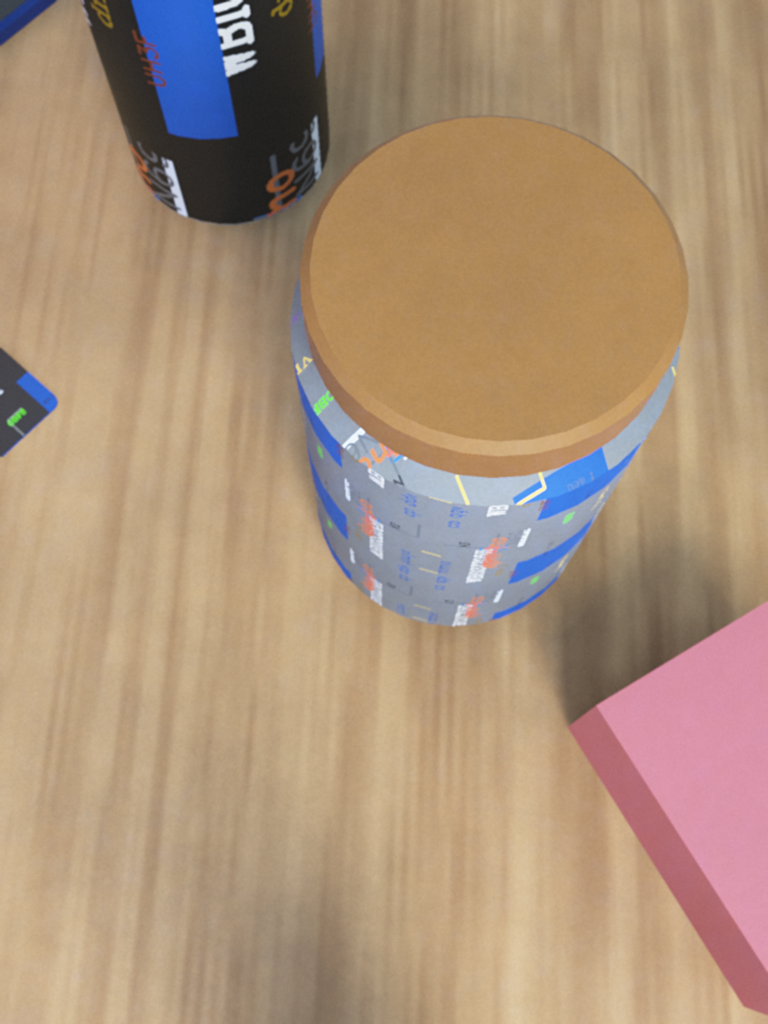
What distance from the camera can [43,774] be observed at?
0.29 meters

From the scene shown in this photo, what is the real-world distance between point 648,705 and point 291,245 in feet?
0.62

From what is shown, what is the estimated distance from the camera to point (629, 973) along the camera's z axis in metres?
0.28

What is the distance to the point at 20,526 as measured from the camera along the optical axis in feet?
1.04

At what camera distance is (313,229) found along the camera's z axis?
20.1 centimetres

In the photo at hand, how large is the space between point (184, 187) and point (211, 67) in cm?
5.6

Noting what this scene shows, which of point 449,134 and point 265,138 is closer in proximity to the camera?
point 449,134

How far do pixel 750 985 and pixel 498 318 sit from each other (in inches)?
7.05

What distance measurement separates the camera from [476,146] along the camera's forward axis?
207 millimetres

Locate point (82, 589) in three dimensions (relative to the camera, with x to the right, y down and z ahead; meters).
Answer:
(-0.089, 0.023, 0.311)

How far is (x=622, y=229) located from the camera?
20.1cm

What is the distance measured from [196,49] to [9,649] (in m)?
0.17

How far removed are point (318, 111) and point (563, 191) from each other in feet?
0.49

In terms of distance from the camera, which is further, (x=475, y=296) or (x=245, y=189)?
(x=245, y=189)

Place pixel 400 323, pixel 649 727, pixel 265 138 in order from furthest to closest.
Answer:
1. pixel 265 138
2. pixel 649 727
3. pixel 400 323

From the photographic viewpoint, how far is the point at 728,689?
26.2 cm

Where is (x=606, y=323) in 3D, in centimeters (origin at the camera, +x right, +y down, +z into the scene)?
(4.1, -3.5, 19.4)

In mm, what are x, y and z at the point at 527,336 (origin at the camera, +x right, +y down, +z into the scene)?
(26, -32, 193)

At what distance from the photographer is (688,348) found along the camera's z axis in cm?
33.8

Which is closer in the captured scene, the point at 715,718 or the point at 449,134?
the point at 449,134

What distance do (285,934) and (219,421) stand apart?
150 mm

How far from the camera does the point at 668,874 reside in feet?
0.91

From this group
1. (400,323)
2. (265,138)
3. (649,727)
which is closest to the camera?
(400,323)
